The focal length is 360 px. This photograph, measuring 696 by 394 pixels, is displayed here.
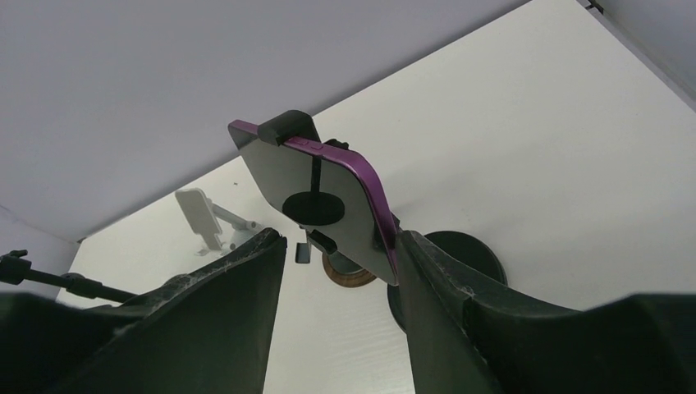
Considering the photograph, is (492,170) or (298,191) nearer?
(298,191)

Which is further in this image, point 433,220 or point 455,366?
point 433,220

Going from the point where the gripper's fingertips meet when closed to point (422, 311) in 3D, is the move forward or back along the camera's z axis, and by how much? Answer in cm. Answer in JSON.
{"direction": "back", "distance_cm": 4.5}

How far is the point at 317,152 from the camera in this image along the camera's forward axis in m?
0.149

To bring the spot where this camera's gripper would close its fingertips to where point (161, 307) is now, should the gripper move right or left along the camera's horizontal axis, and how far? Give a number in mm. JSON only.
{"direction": "left", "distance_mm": 31}

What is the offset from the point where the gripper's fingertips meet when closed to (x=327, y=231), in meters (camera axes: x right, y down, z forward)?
(-0.007, 0.001, 0.042)

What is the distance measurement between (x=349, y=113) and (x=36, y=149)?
1.967 feet

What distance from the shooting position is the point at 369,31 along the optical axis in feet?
1.705

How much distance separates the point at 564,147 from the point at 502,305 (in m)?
0.345

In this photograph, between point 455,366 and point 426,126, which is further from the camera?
point 426,126

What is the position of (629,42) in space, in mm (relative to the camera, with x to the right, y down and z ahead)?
(312, -168, 385)

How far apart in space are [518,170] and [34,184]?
0.914 m

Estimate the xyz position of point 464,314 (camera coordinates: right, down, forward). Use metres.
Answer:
(0.024, 0.024, 0.070)

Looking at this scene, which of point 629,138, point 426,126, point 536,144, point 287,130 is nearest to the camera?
point 287,130

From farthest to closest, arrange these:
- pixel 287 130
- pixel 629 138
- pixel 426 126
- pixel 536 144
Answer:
1. pixel 426 126
2. pixel 536 144
3. pixel 629 138
4. pixel 287 130

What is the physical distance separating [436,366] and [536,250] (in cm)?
27.1

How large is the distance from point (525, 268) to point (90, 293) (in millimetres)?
502

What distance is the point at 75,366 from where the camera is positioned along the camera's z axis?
39 millimetres

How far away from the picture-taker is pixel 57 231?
875 millimetres

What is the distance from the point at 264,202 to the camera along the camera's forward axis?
56.3 centimetres

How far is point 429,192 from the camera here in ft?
1.345

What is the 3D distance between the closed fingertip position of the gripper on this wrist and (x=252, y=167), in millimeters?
108

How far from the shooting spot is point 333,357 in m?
0.364

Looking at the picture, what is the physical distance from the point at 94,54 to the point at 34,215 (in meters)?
0.529

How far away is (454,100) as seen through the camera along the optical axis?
46.5 centimetres

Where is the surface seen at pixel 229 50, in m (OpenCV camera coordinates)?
(-0.174, -0.218, 0.530)

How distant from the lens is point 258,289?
0.346ft
